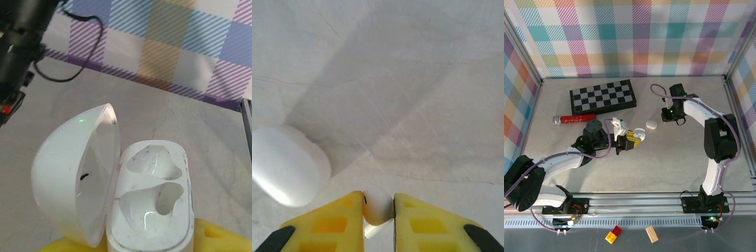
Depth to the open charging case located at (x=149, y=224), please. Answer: 0.06 m
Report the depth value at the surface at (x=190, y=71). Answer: 0.68 m
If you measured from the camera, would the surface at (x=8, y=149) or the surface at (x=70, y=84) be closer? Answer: The surface at (x=8, y=149)
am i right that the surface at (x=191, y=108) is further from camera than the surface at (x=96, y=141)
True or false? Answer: True
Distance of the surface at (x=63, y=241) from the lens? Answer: 0.07 m
